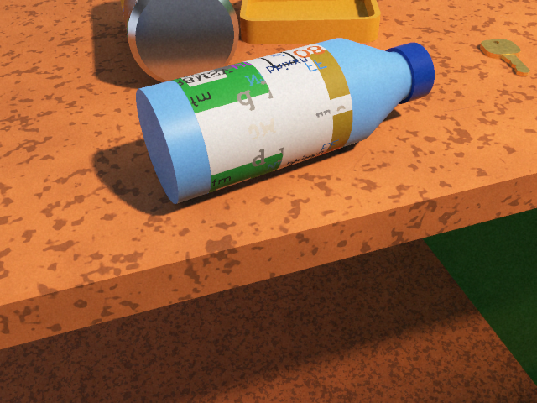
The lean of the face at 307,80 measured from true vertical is 55 degrees.
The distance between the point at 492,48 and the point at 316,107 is 7 in.
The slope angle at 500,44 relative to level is 2 degrees.
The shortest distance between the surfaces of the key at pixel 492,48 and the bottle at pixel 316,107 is 3 in.
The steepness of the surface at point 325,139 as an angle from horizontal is 79 degrees.
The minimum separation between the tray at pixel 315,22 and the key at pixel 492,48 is 3 in.
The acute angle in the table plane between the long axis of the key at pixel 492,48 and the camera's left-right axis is 85 degrees.
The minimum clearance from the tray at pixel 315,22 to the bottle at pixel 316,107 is 3 in.
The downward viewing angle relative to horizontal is 41 degrees.
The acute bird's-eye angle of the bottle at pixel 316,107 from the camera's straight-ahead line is 64 degrees.
